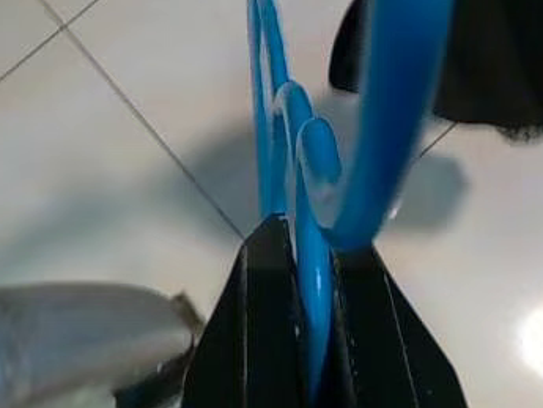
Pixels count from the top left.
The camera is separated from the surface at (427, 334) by 7.5 centimeters.
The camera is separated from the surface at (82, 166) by 89.4 centimeters.
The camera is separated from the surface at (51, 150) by 90.5 centimeters.
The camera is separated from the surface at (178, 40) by 91.1 centimeters.
